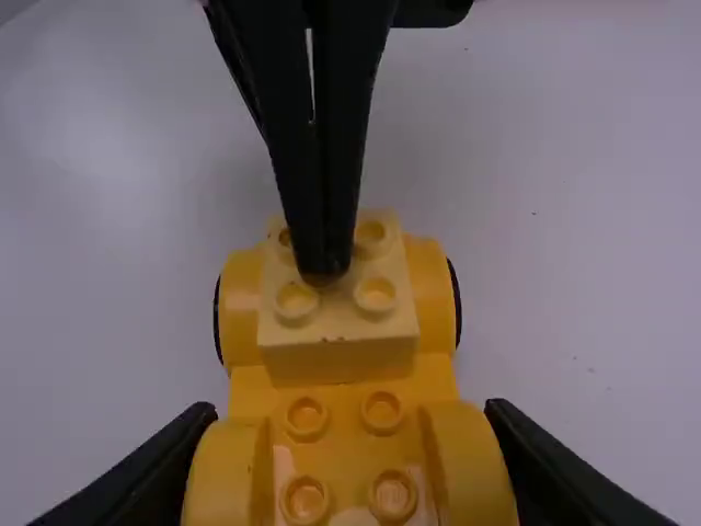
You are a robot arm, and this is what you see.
### What distance is the pale-yellow square brick @ <337, 331> from the robot's fingertips? Use a full sentence.
The separation between the fingertips and the pale-yellow square brick @ <337, 331> measures 2 centimeters.

